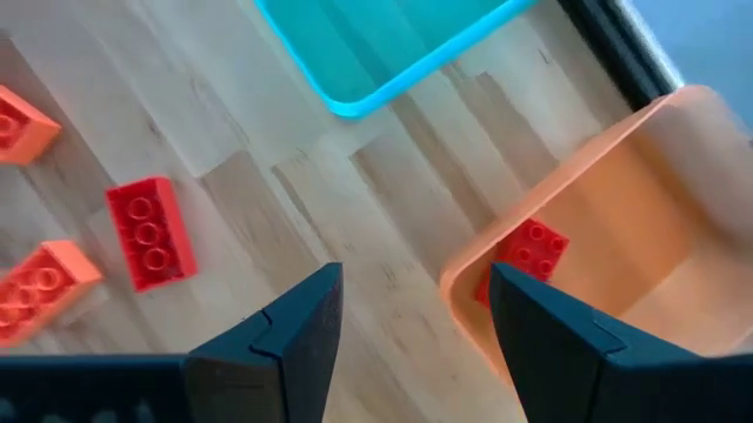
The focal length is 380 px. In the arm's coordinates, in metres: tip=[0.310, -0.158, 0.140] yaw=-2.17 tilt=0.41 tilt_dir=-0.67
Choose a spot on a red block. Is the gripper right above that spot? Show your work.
Red block: at (142, 201)
Going straight down, the gripper lands at: (393, 251)
Error right in the picture ≈ -0.155 m
Error up in the picture ≈ 0.031 m
Picture right, in the arm's axes = (cos(yaw), sin(yaw)) = (cos(-2.17), sin(-2.17)) = (-0.564, -0.826)
Picture up, in the arm's axes = (-sin(yaw), cos(yaw)) = (0.826, -0.564)
Move = error right × picture right + error up × picture up = -0.155 × (-0.564, -0.826) + 0.031 × (0.826, -0.564) = (0.113, 0.111) m
Target = tip + move = (0.310, -0.158) + (0.113, 0.111) = (0.423, -0.047) m
Distance to move = √(0.113² + 0.111²) = 0.158 m
Lined up (within 0.02 m)? 0.158 ≥ 0.02, so no
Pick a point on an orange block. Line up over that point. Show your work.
Orange block: at (55, 275)
Going straight down, the gripper lands at: (393, 251)
Error right in the picture ≈ -0.203 m
Error up in the picture ≈ -0.013 m
Picture right, in the arm's axes = (cos(yaw), sin(yaw)) = (cos(-2.17), sin(-2.17)) = (-0.564, -0.826)
Picture up, in the arm's axes = (-sin(yaw), cos(yaw)) = (0.826, -0.564)
Move = error right × picture right + error up × picture up = -0.203 × (-0.564, -0.826) + (-0.013) × (0.826, -0.564) = (0.104, 0.175) m
Target = tip + move = (0.310, -0.158) + (0.104, 0.175) = (0.414, 0.017) m
Distance to move = √(0.104² + 0.175²) = 0.204 m
Lined up before the move (within 0.02 m)? 0.204 ≥ 0.02, so no
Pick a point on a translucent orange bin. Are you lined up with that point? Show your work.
Translucent orange bin: at (647, 197)
Going straight down, the gripper lands at: (393, 251)
Error right in the picture ≈ 0.180 m
Error up in the picture ≈ 0.037 m
Picture right, in the arm's axes = (cos(yaw), sin(yaw)) = (cos(-2.17), sin(-2.17)) = (-0.564, -0.826)
Picture up, in the arm's axes = (-sin(yaw), cos(yaw)) = (0.826, -0.564)
Move = error right × picture right + error up × picture up = 0.180 × (-0.564, -0.826) + 0.037 × (0.826, -0.564) = (-0.071, -0.170) m
Target = tip + move = (0.310, -0.158) + (-0.071, -0.170) = (0.239, -0.328) m
Distance to move = √((-0.071)² + (-0.170)²) = 0.184 m
Lined up (within 0.02 m)? 0.184 ≥ 0.02, so no
